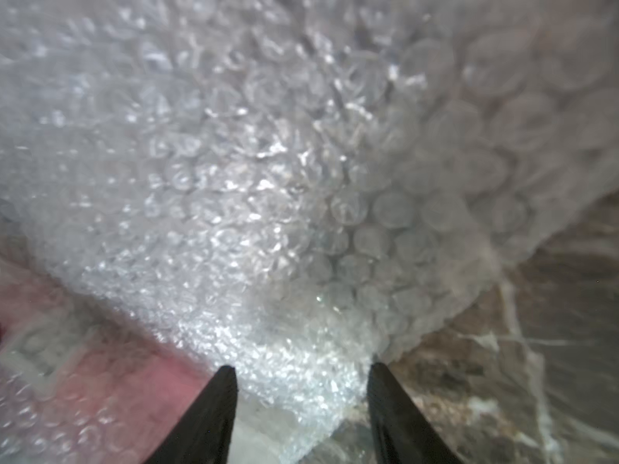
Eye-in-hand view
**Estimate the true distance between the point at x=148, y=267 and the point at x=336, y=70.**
Straight line: 111 mm.

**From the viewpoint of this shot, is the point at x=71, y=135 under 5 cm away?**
no

